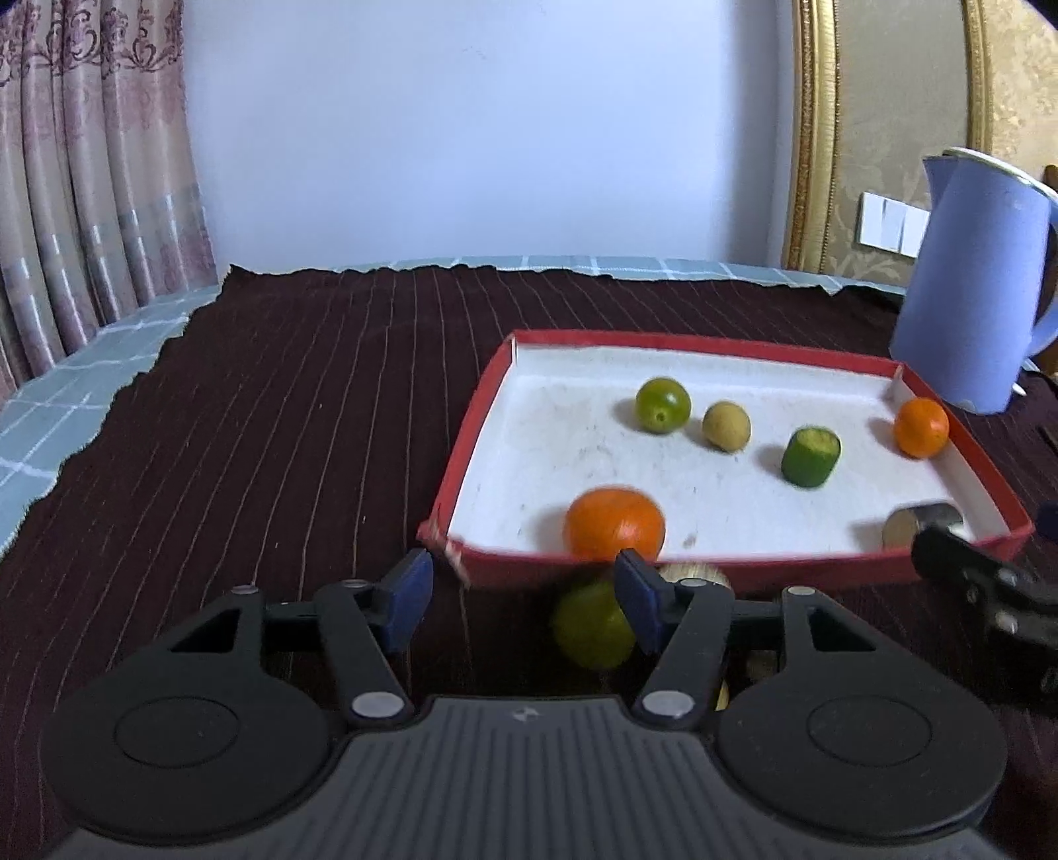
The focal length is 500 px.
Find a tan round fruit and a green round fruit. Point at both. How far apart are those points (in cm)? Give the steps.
Tan round fruit: pixel (726, 425), depth ~ 26.3 cm
Green round fruit: pixel (663, 405), depth ~ 27.6 cm
Gap in the image plane ~ 3.6 cm
Depth gap = 27.6 - 26.3 = 1.3 cm
Total distance = sqrt(gap in the image plane**2 + depth gap**2) = sqrt(3.6**2 + 1.3**2) = 3.8 cm
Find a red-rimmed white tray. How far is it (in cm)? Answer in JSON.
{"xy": [463, 457], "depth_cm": 23.3}
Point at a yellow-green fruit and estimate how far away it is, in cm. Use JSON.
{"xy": [592, 626], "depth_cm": 16.0}
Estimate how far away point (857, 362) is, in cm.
30.9
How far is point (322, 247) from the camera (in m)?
0.915
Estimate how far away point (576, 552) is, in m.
0.193
